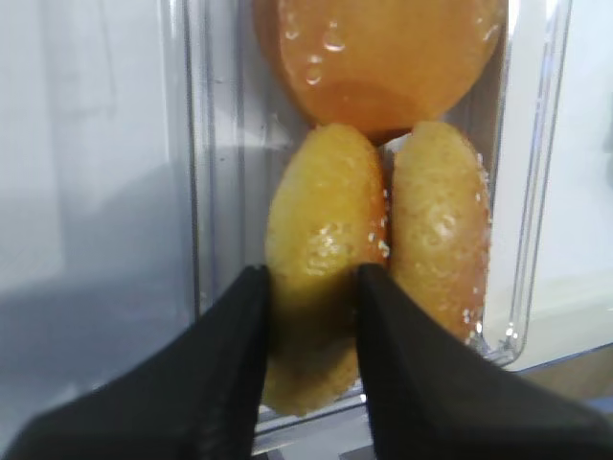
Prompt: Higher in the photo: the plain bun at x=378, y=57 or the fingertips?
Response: In the photo, the plain bun at x=378, y=57 appears higher than the fingertips.

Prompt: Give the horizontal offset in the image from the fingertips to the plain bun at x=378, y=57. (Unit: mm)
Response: Just about 24 millimetres to the right.

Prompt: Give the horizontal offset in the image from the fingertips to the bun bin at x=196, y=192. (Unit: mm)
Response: Just about 42 millimetres to the left.

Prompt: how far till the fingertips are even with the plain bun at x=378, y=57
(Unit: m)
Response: Something like 0.067 metres.

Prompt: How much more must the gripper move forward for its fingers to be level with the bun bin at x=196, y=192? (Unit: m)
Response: Estimated 0.064 metres.

